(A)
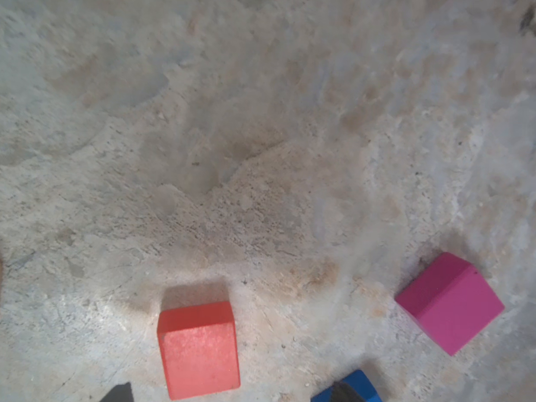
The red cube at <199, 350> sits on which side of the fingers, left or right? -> left
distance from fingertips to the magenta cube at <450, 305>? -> around 9.6 cm
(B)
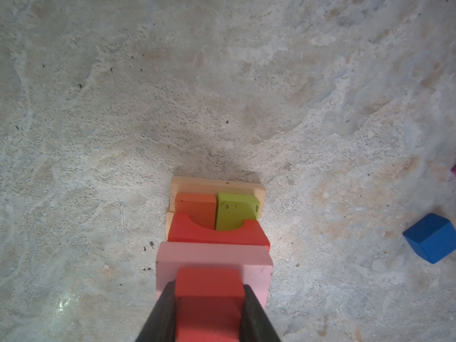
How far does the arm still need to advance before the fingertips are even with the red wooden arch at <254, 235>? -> around 3.0 cm
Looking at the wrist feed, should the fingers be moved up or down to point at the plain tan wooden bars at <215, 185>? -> up
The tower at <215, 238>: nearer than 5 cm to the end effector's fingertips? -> yes
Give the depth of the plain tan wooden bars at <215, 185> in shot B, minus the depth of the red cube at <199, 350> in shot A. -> 3.6 cm
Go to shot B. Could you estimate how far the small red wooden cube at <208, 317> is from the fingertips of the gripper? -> around 1.5 cm
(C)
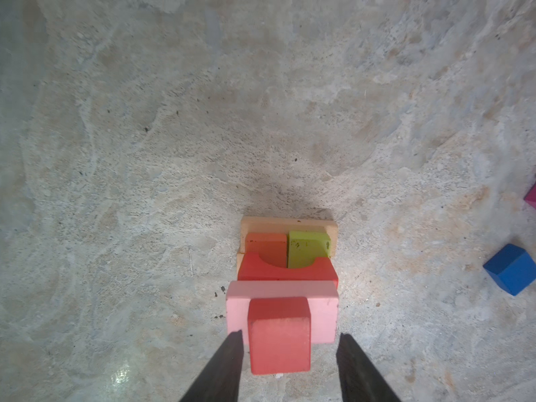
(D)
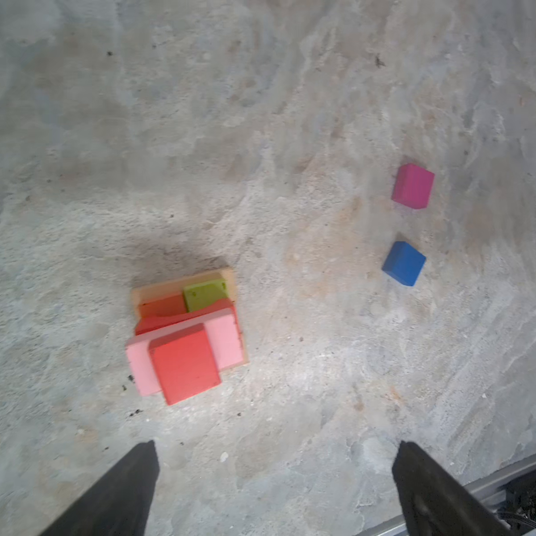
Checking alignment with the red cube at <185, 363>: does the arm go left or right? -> left
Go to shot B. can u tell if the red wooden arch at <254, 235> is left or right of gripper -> right
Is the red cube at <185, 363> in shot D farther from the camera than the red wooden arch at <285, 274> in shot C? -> yes
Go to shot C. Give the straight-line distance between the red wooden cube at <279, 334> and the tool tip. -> around 1.2 cm
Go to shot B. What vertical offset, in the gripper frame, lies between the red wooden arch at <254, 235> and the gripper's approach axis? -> 0.7 cm up
